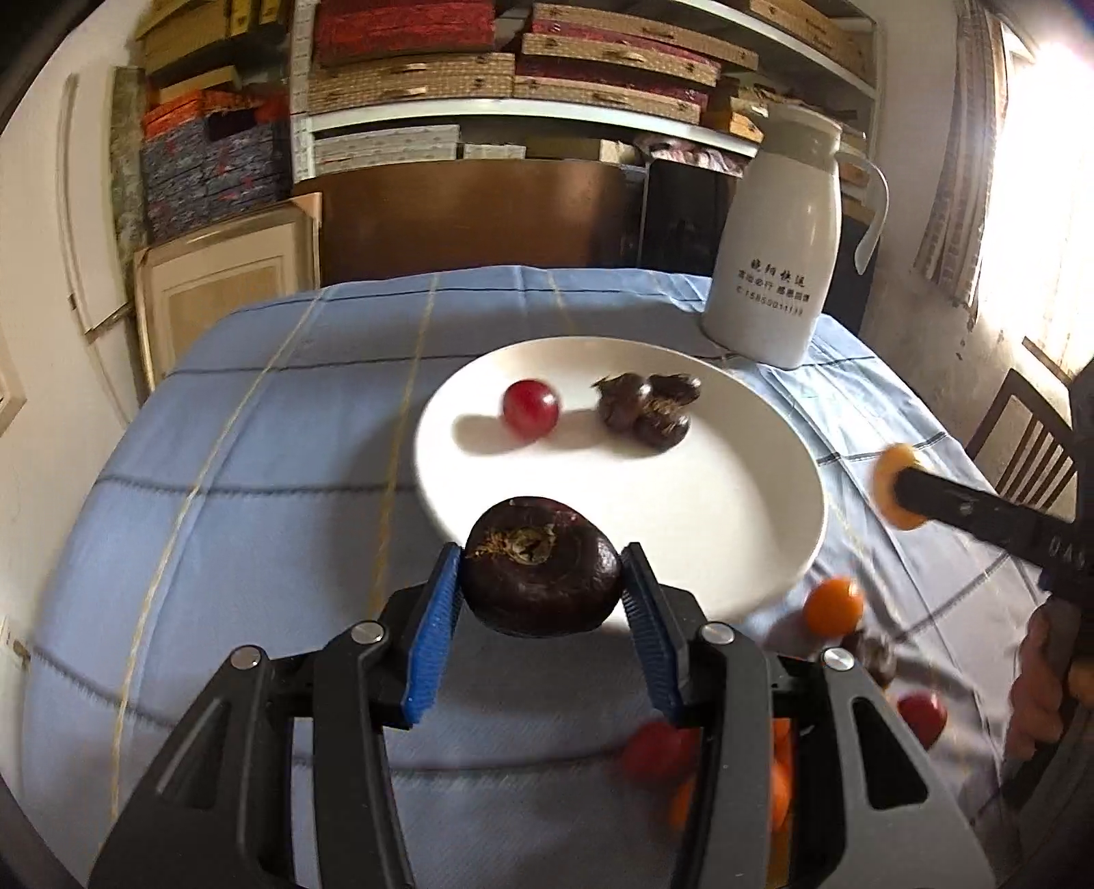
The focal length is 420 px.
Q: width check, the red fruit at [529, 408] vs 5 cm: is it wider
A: no
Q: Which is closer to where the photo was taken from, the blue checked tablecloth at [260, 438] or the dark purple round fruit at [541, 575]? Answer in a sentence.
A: Of the two, the blue checked tablecloth at [260, 438] and the dark purple round fruit at [541, 575], the one nearest the camera is the dark purple round fruit.
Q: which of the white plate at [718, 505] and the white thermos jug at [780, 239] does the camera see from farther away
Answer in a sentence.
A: Comparing the white plate at [718, 505] with the white thermos jug at [780, 239], the object at greater depth is the white thermos jug.
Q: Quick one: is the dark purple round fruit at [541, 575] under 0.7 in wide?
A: no
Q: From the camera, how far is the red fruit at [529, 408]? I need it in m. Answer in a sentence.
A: In this image, the depth of the red fruit at [529, 408] is roughly 0.264 m.
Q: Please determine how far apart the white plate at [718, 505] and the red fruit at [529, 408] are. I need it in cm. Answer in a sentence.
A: The distance from the white plate at [718, 505] to the red fruit at [529, 408] is 13.6 cm.
